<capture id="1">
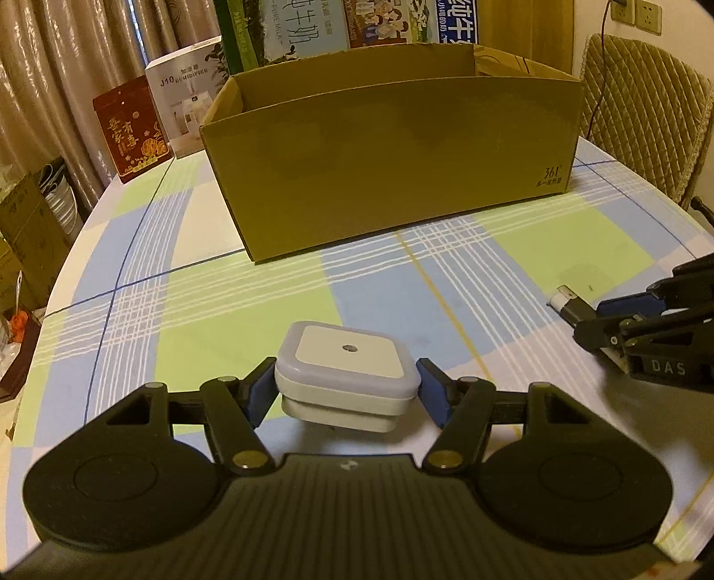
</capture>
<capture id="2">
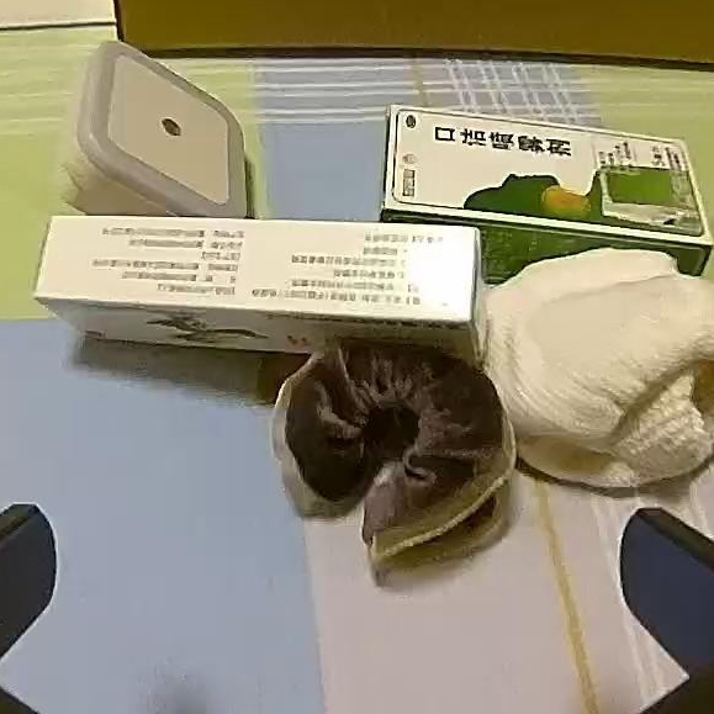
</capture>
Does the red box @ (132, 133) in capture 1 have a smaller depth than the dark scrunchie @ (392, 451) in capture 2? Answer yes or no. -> No
